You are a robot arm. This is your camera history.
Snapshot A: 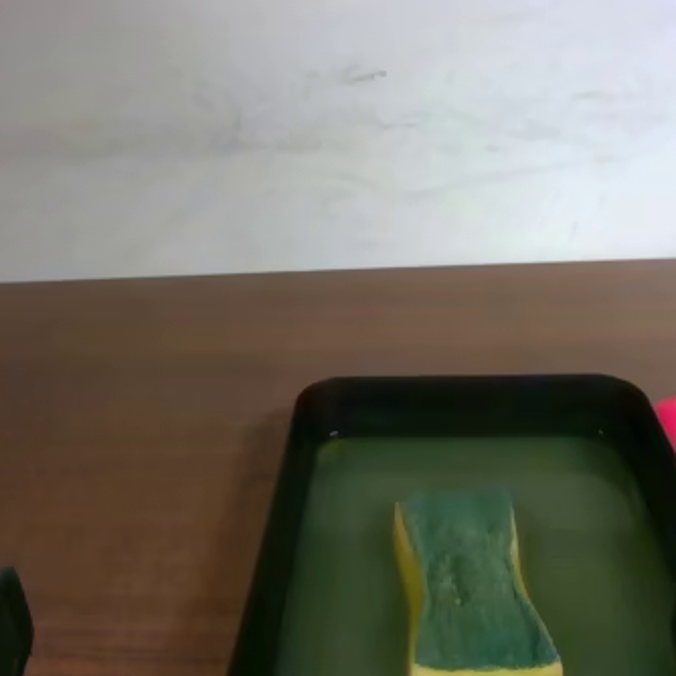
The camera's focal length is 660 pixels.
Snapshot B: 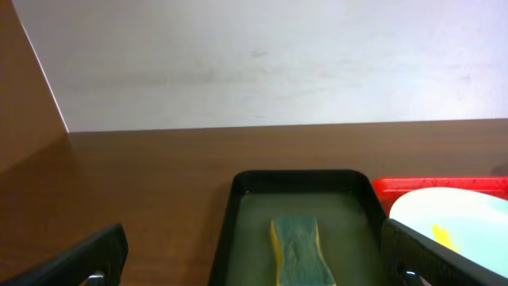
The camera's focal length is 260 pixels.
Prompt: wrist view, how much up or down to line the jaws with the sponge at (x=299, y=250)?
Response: down 14.6 cm

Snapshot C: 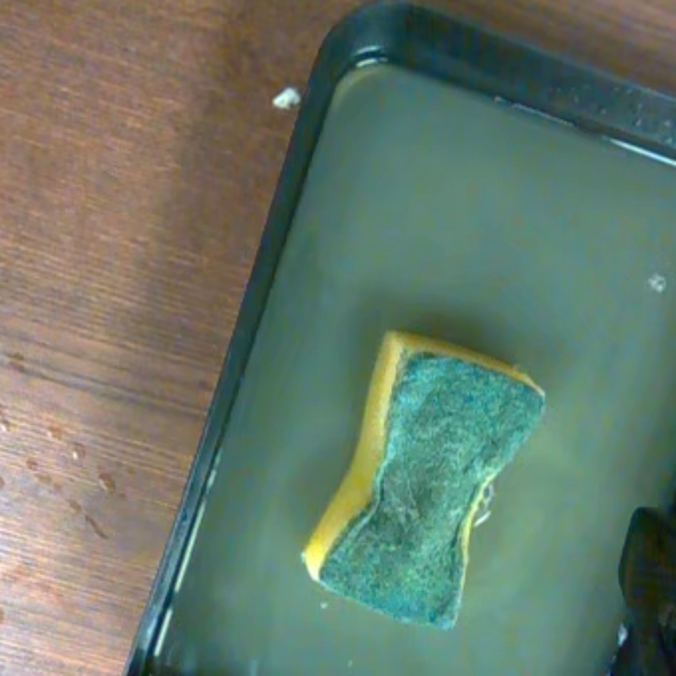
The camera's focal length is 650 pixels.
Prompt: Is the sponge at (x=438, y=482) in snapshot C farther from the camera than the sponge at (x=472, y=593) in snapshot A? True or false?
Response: false

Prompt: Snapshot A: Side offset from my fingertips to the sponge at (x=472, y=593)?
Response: right 4.7 cm

